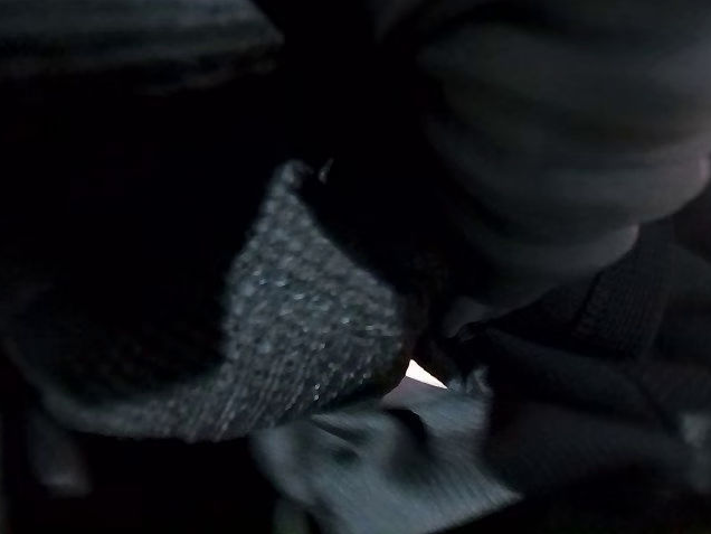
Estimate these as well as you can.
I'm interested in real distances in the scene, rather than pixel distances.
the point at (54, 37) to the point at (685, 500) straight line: 0.168 metres
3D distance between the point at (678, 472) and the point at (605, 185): 0.070 metres
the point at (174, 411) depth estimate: 0.069 metres
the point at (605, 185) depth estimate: 0.055 metres
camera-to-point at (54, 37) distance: 0.073 metres
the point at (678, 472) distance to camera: 0.073 metres
